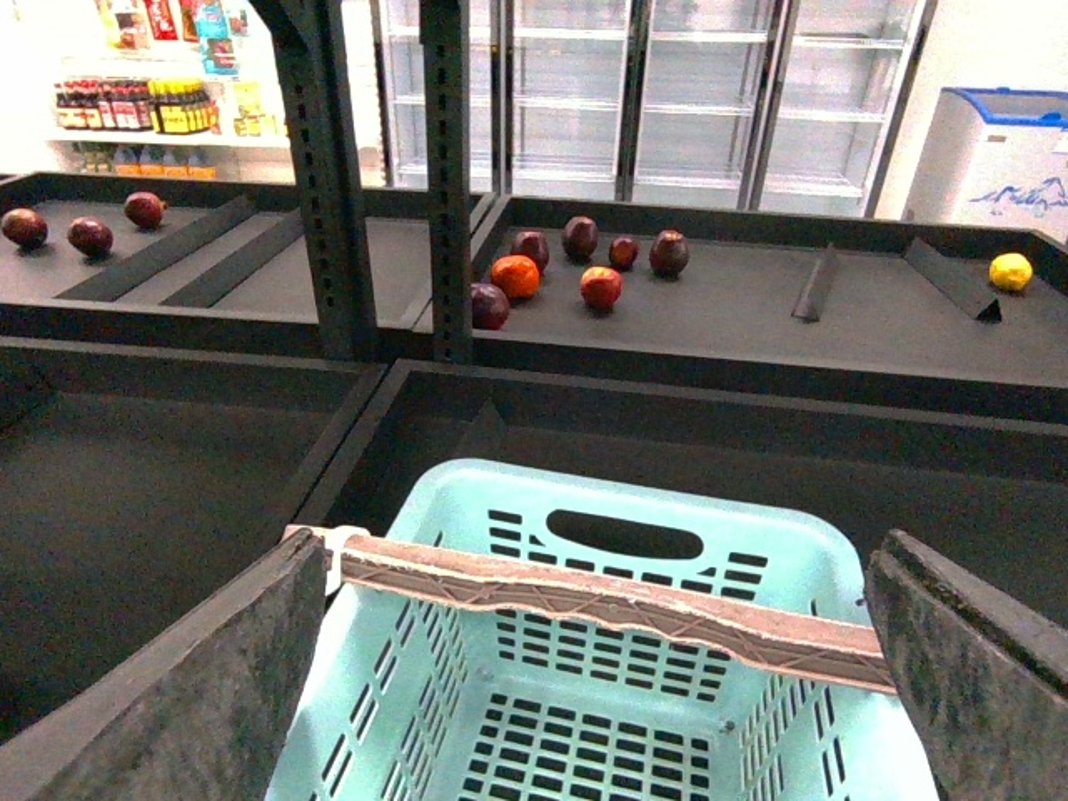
If the items were numbered upward starting from the bottom of the picture, which of the handle or the apple gets the larger number?
The apple
A scan reads the image's pixels row by row starting from the top. Which does it reach first, the orange-red fruit seen at (514, 276) or the handle?
The orange-red fruit
Compared with the orange-red fruit seen at (514, 276), does the handle need the focus ring turned more toward minimum focus?
Yes
